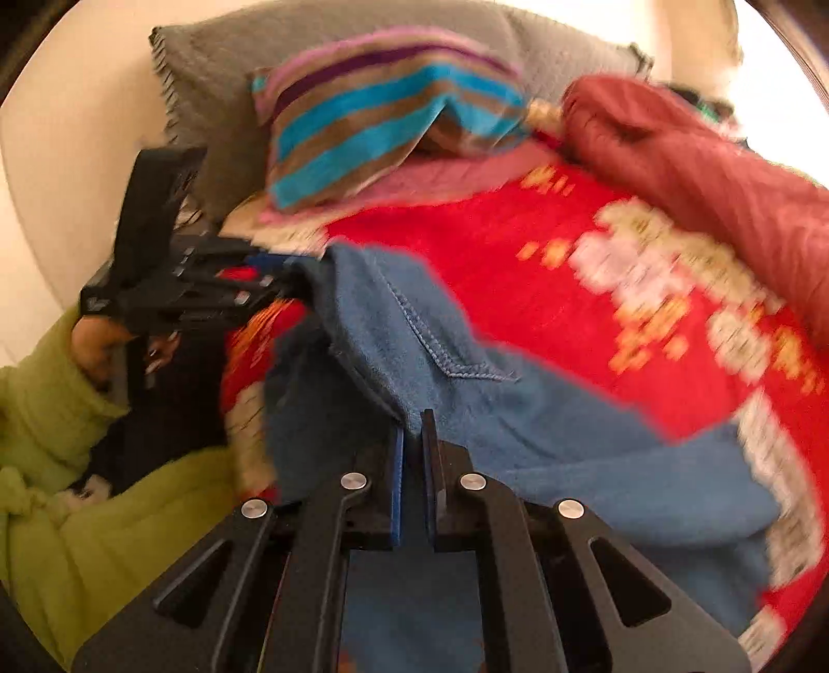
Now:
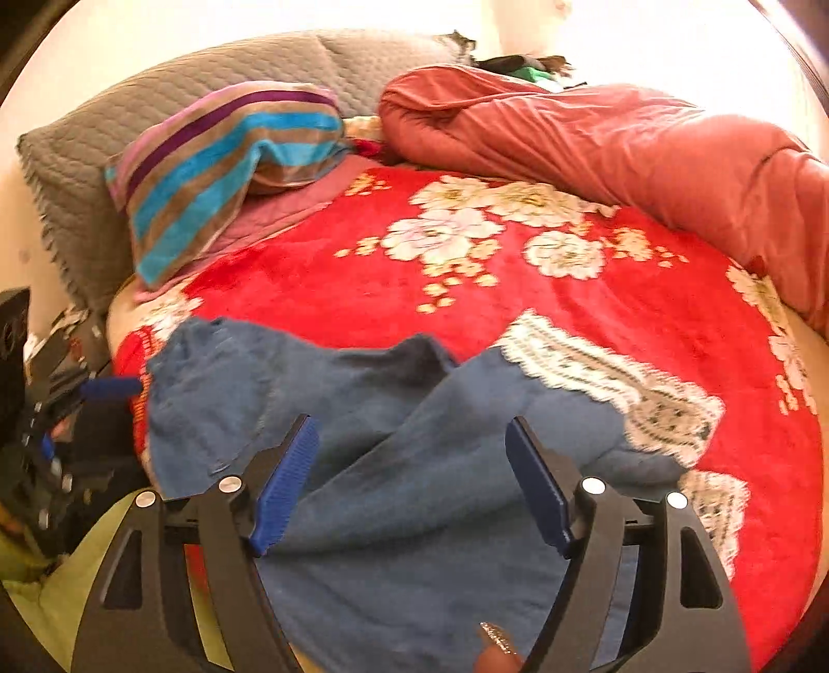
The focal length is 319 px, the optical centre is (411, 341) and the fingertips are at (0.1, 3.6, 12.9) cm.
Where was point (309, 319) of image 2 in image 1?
[487, 321]
